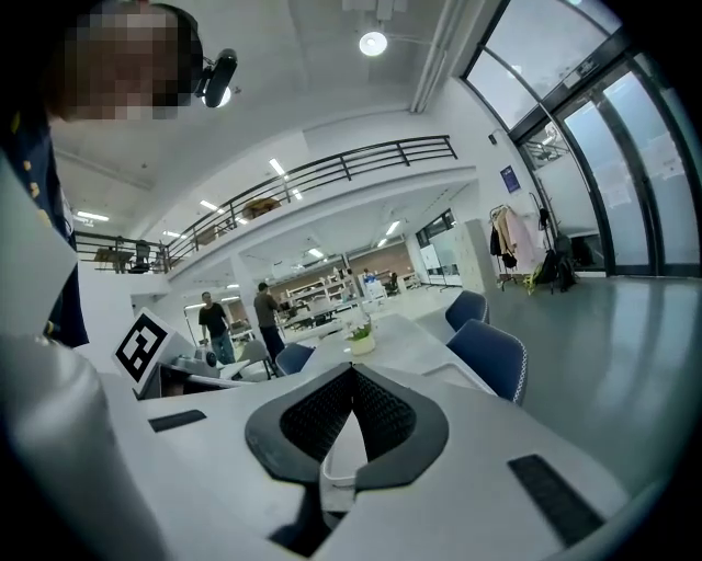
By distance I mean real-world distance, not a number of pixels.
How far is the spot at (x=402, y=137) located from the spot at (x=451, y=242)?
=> It comes to 283.9 cm.
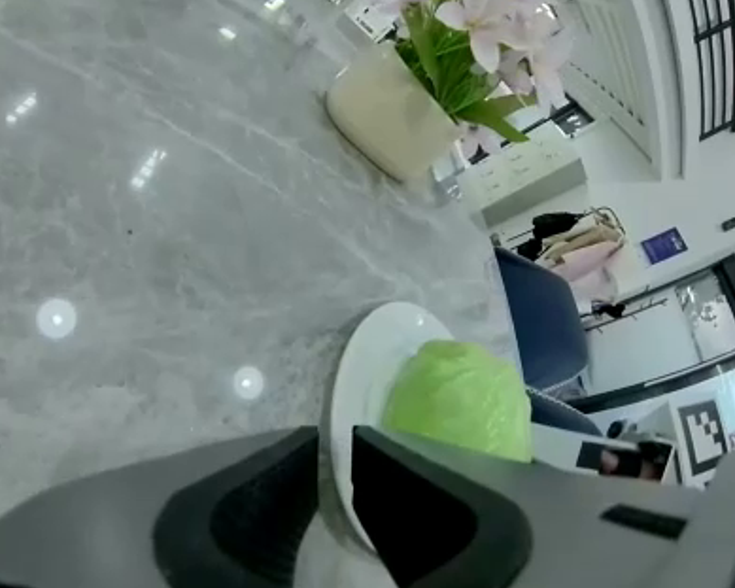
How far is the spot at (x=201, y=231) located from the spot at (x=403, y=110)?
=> It comes to 18.8 cm.
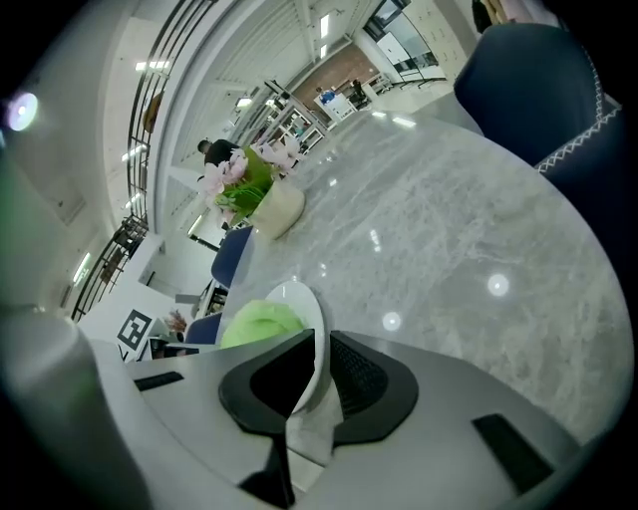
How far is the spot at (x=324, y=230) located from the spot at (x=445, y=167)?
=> It comes to 16.0 cm.
